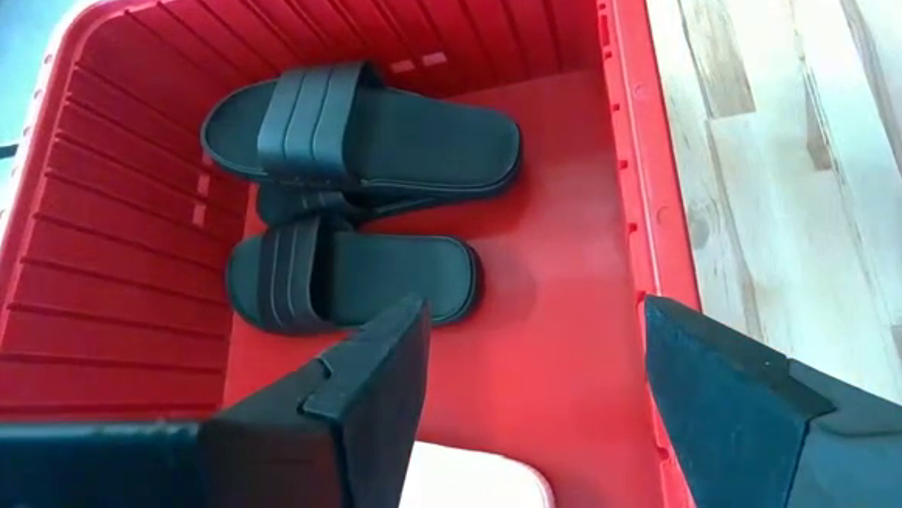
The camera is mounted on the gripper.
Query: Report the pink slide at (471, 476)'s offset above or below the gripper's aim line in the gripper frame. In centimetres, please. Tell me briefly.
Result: The gripper should go 25.5 cm down.
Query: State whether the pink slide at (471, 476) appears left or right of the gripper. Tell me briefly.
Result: left
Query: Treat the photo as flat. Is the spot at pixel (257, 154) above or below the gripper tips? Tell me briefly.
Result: The spot at pixel (257, 154) appears above the gripper tips in the photo.
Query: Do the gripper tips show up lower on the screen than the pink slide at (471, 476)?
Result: No.
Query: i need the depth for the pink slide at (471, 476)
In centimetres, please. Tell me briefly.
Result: Somewhere near 38.9 cm.
